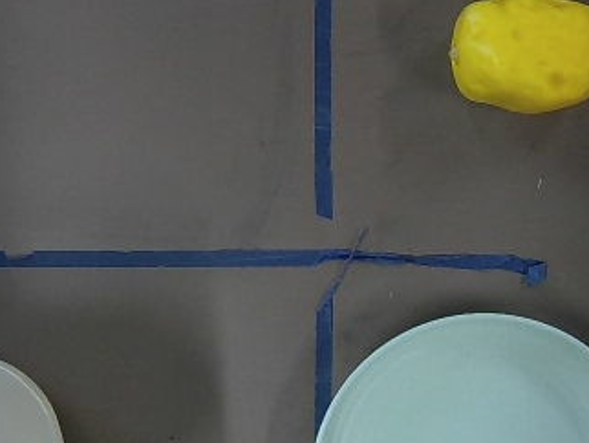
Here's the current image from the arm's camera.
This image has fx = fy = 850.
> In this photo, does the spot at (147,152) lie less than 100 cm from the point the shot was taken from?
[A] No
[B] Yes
B
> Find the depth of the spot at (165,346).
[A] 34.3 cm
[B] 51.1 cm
B
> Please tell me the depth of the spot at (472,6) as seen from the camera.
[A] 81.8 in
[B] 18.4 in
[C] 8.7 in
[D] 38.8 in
B
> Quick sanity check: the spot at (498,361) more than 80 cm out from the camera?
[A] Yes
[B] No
B
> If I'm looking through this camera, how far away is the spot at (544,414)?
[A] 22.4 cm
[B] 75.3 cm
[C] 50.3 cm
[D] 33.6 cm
C
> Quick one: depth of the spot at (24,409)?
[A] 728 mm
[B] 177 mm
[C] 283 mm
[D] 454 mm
D
